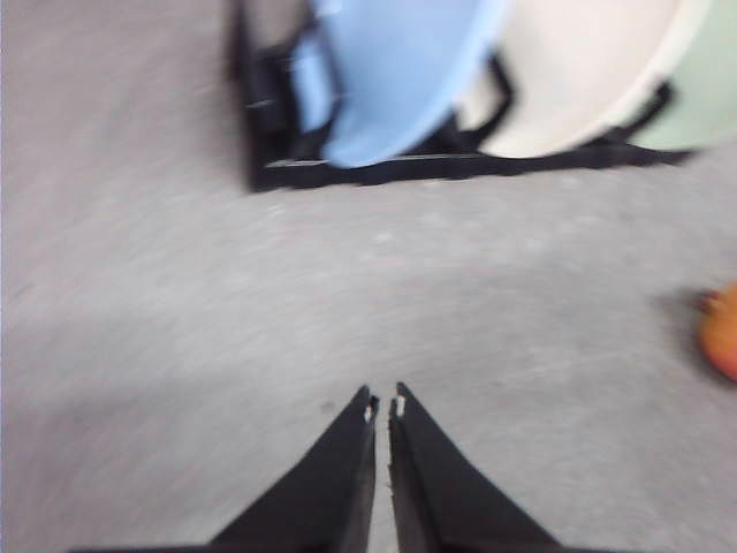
<question>Taking the point at column 237, row 430 as the reference, how far behind it is the point at column 407, row 294 in depth? Reply in plain English.</question>
<answer>Seen from the camera, the point at column 407, row 294 lies further off than the point at column 237, row 430 by about 6.8 centimeters.</answer>
<question>Taking the point at column 336, row 528 as the reference, how far behind it is the point at column 599, row 517 in depth? Reply in plain English.</question>
<answer>Seen from the camera, the point at column 599, row 517 lies further off than the point at column 336, row 528 by about 23.9 centimeters.</answer>
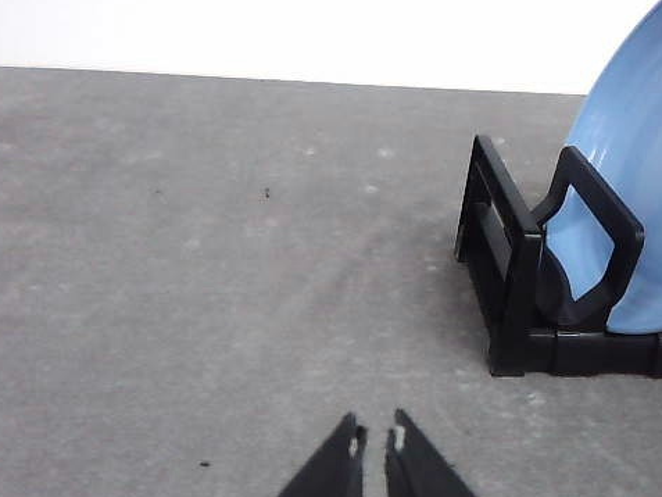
<question>Taking the point at column 446, row 383 as the reference, how far behind it is the point at column 498, row 39 in depth? Reply in plain English.</question>
<answer>Seen from the camera, the point at column 498, row 39 lies further off than the point at column 446, row 383 by about 38.8 centimeters.</answer>
<question>Taking the point at column 138, row 322 as the reference, how far behind it is the point at column 54, row 164 in depth? Reply in plain English.</question>
<answer>Seen from the camera, the point at column 54, row 164 lies further off than the point at column 138, row 322 by about 16.6 centimeters.</answer>
